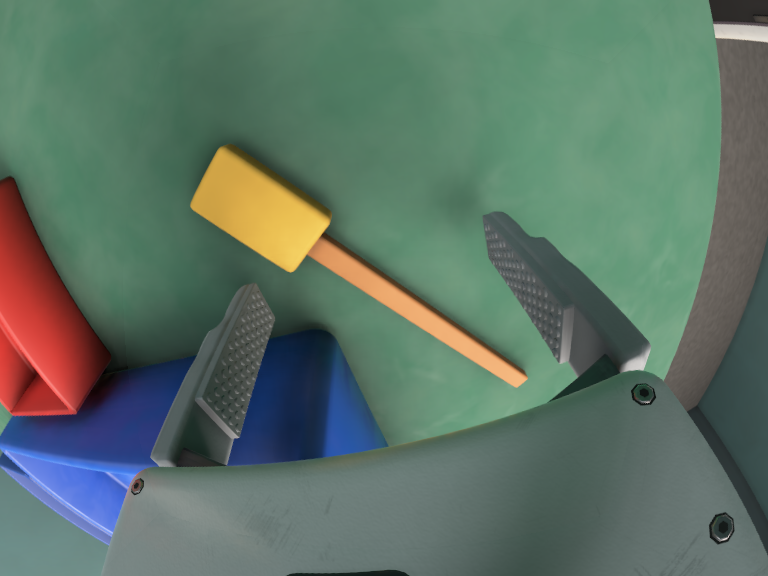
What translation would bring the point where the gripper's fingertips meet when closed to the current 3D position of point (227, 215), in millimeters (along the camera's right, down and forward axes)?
(-64, -24, -12)

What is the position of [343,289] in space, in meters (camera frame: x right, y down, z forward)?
(-0.021, 0.001, 0.173)

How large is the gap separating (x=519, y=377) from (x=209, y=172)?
0.711 ft

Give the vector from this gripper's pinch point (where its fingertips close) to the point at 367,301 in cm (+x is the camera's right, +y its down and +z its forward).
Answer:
(-0.3, 1.5, 3.2)

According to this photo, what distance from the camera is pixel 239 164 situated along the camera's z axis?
123 millimetres

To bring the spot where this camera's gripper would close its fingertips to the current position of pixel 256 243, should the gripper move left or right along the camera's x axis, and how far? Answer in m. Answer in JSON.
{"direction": "left", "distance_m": 0.052}

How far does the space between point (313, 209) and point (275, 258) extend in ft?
0.097

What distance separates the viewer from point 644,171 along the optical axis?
0.143 m

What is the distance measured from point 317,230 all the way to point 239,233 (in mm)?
36

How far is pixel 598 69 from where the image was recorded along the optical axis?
115 millimetres

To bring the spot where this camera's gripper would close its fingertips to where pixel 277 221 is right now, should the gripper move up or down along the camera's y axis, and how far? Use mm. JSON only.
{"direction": "up", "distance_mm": 21}

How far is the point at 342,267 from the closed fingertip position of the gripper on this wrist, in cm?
1.8

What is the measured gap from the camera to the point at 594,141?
0.445 feet

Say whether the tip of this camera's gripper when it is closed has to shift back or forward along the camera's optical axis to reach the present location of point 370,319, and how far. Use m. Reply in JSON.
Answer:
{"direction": "forward", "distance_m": 0.039}

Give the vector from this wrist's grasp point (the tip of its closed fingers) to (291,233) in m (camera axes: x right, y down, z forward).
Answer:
(-0.035, -0.016, -0.005)

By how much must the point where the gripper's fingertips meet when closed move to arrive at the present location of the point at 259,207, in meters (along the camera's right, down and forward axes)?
(-0.048, -0.027, -0.013)

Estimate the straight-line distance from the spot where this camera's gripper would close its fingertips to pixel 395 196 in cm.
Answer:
3.6

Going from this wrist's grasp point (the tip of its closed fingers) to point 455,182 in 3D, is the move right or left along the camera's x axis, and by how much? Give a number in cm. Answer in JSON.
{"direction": "right", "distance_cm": 3.9}

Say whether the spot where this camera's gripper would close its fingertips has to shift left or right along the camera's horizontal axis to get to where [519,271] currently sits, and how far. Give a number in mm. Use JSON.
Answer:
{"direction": "right", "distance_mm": 52}

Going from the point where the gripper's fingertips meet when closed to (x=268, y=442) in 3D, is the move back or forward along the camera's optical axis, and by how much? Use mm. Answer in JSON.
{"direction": "back", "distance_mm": 27}
